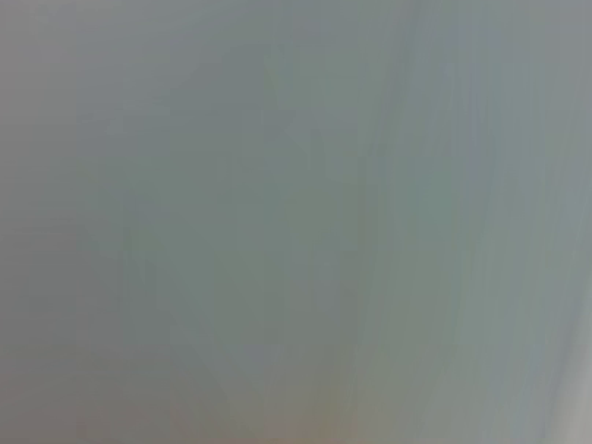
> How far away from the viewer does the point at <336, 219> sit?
It's about 46.7cm away.
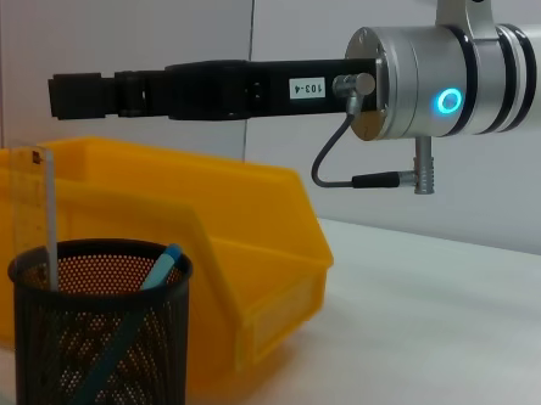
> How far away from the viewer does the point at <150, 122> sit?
It's about 70.3cm away.
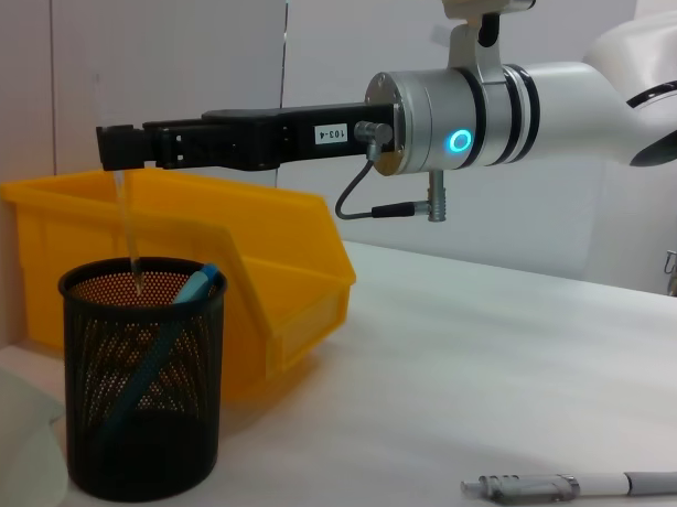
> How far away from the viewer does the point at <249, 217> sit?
It's about 54.4cm away.
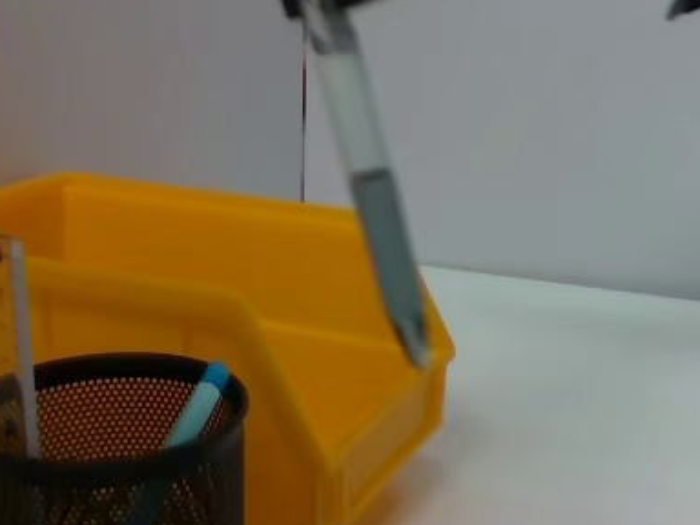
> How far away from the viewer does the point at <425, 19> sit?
It's about 83.3cm away.
